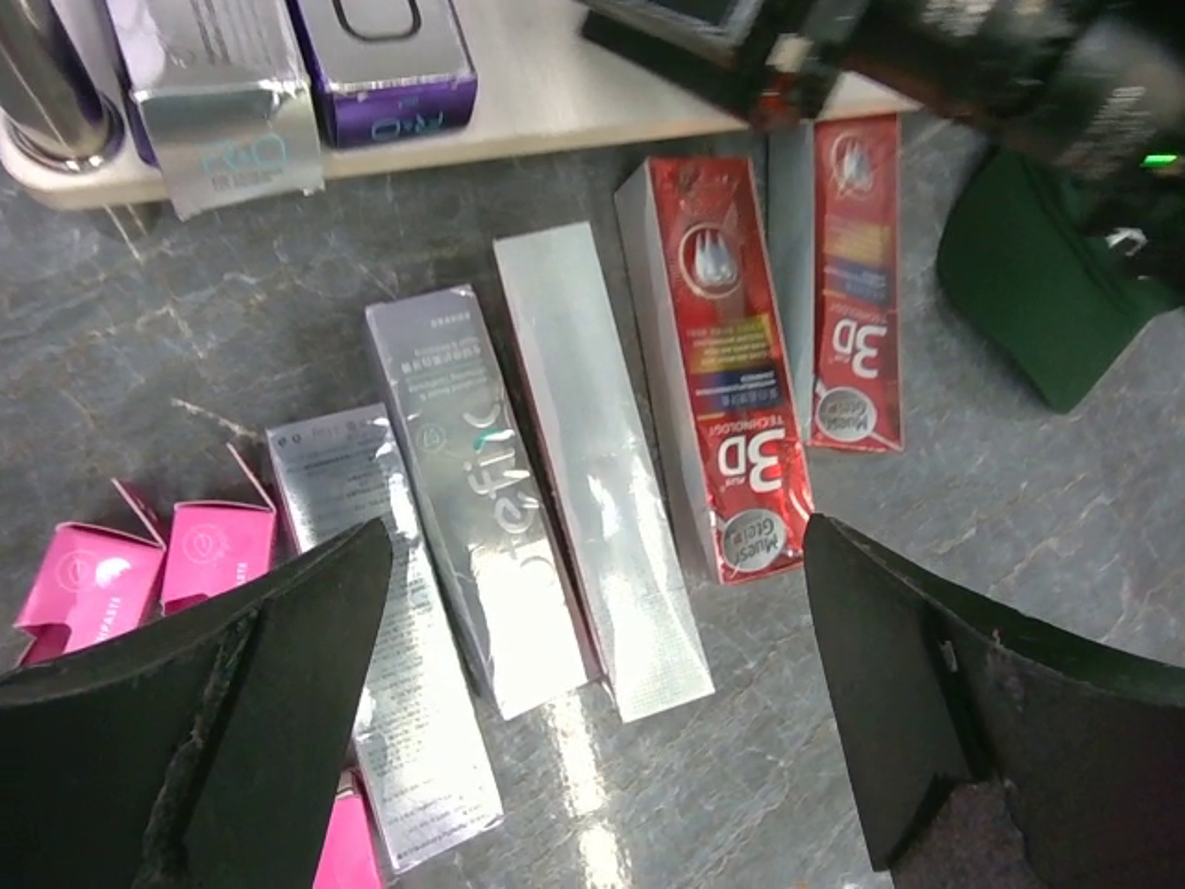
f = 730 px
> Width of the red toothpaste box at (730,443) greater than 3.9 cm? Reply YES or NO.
YES.
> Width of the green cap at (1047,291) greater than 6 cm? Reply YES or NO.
YES.
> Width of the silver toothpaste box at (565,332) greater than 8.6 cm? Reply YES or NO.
NO.
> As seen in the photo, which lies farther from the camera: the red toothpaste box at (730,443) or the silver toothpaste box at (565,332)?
The red toothpaste box.
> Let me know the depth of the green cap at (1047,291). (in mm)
420 mm.
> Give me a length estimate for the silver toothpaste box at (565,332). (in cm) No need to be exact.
19 cm.
